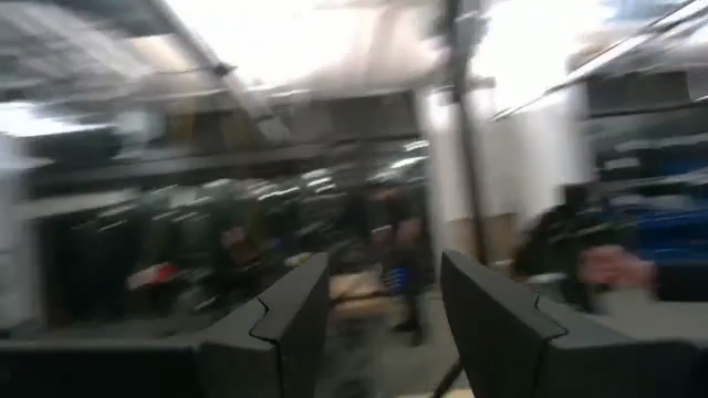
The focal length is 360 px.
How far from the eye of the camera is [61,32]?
2920mm

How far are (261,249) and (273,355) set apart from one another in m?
4.719

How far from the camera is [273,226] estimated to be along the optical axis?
463.5 centimetres

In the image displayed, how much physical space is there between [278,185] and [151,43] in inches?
82.75

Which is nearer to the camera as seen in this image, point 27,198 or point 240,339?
point 240,339

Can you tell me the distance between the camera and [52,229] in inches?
175.49

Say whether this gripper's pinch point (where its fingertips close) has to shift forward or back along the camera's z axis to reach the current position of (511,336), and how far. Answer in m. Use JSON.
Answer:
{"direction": "back", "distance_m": 0.042}

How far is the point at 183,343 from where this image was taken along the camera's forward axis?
0.117 feet

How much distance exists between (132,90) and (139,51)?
0.667 meters

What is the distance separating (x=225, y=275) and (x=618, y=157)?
197.98 inches

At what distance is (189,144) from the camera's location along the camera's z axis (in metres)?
4.677

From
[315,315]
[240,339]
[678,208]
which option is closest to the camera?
[240,339]

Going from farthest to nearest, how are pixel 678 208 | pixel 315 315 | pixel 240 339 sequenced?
1. pixel 678 208
2. pixel 315 315
3. pixel 240 339

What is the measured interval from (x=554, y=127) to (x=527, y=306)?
196.79 inches

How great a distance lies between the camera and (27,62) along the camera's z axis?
314.1cm

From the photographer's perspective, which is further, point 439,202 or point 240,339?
point 439,202

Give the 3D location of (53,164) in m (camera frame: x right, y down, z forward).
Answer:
(-3.812, -0.484, 4.465)

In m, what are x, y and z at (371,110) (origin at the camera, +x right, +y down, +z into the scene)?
(0.209, -1.303, 5.049)

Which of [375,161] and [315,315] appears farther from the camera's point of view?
[375,161]

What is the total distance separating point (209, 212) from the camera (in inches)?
182.08

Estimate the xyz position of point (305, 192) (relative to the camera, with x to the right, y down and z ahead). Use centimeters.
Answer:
(-66.3, -12.7, 472.9)

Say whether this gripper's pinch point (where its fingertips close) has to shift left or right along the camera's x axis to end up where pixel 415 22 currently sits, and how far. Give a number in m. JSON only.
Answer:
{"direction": "right", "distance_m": 0.577}

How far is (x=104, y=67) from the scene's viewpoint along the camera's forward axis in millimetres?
3435

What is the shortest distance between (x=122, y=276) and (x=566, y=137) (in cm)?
578.2

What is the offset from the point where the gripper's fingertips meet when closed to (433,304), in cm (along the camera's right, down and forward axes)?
(91.7, 121.3, 421.2)

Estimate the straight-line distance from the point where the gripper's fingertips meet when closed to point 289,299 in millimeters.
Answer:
44

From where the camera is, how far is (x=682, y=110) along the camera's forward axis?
13.702ft
